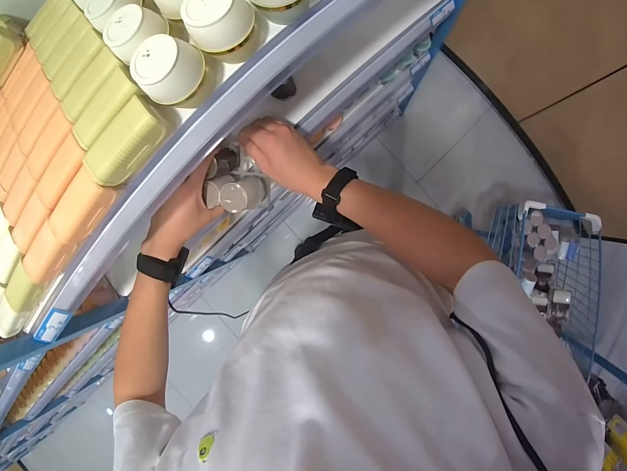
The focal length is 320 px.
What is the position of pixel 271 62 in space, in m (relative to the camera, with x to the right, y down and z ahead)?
(-0.037, -0.168, 0.280)

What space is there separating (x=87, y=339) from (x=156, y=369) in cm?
43.1

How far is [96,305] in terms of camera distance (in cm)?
55.4

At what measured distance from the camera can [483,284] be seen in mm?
317

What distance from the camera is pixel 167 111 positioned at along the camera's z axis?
0.918 feet

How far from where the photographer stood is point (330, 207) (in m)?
0.46

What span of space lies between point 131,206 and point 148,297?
154mm

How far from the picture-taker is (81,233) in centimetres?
27.5

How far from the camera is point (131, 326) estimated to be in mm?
383

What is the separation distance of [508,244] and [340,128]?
66.5cm

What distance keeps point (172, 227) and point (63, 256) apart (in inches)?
6.77

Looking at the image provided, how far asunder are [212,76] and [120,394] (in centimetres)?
43.4

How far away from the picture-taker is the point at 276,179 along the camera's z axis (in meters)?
0.46

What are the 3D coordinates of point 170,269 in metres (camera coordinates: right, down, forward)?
(-0.203, 0.050, 0.427)

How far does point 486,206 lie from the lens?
1.58 meters

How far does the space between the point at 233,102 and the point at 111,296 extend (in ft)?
1.81

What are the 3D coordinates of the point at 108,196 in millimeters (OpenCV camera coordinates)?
(-195, -37, 262)

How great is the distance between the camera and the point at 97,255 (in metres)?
0.32
